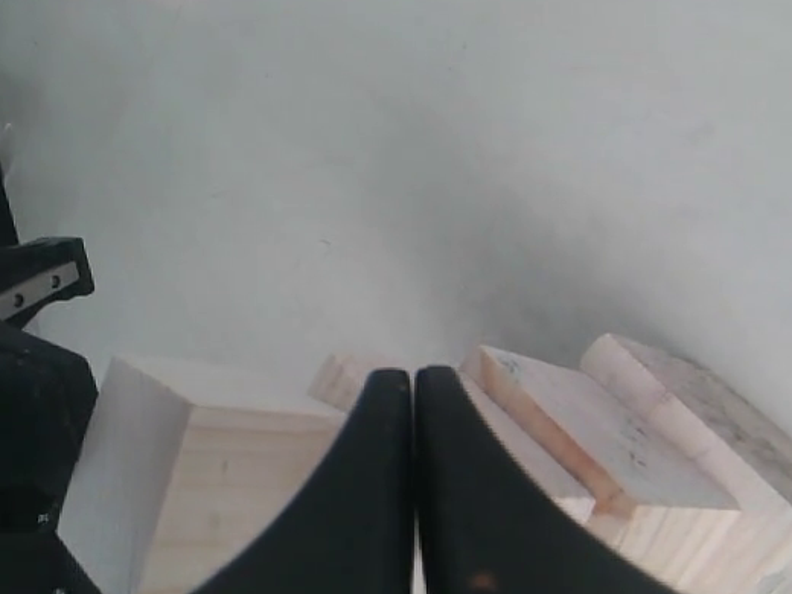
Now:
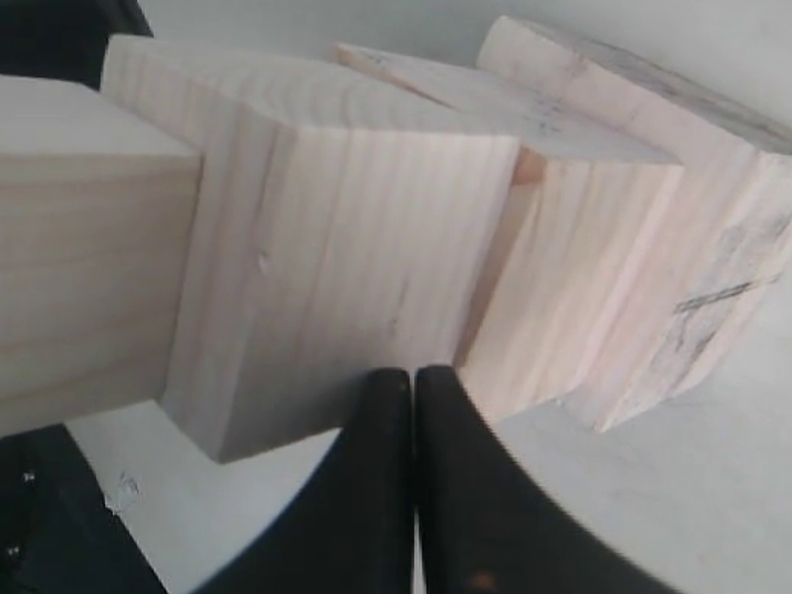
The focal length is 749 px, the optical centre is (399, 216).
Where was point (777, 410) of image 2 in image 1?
out of view
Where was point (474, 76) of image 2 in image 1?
[579, 385]
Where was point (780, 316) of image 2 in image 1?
out of view
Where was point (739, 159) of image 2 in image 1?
[785, 520]
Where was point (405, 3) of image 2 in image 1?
[519, 265]
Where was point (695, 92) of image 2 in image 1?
[759, 430]
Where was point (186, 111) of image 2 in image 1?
hidden
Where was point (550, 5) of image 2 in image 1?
[645, 306]
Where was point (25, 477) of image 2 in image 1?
[57, 591]
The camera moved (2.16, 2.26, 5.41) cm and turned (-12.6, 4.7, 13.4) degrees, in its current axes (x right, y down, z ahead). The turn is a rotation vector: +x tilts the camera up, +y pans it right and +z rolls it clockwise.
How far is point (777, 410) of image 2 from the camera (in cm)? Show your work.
Same point in image 1: out of view, so can't triangulate
Depth ≈ 23.1 cm
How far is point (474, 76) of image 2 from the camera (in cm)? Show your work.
Same point in image 1: (579, 385)
Lens distortion: small
Without the rotation = (579, 385) rotated by (12.6, -4.7, -13.4) degrees = (527, 180)
Parallax in y = 180 - 76 = 104 px
Pixels from centre = 180 - 216 = -36 px
Depth = (focal length * move down - pixels from centre * move ahead) / parallax = (749 * 2.26 - (-36) * 5.41) / 104 = (1692.74 - (-194.76)) / 104 = 1887.5 / 104 = 18.1 cm
